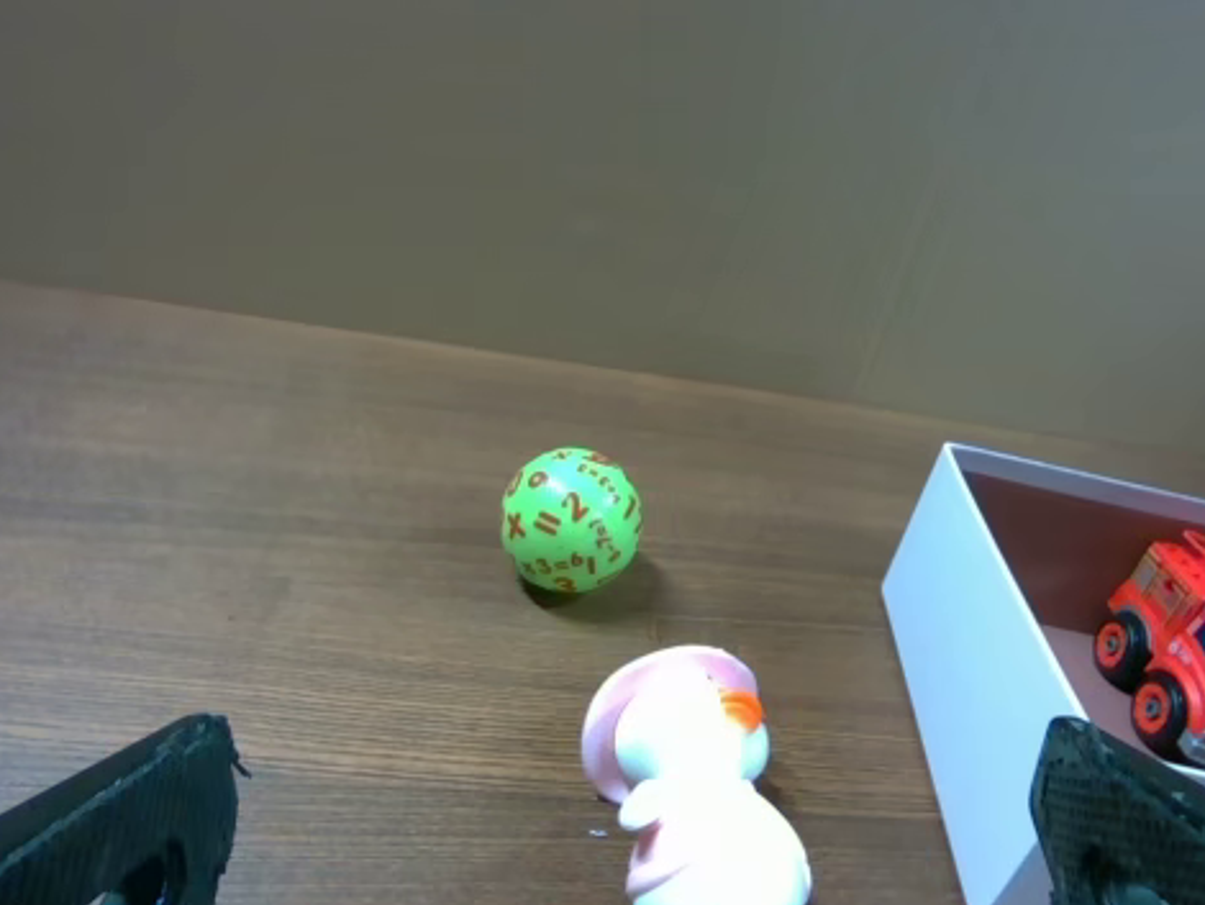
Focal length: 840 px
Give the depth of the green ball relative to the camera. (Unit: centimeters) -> Maybe 35.3 cm.
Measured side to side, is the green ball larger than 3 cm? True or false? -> True
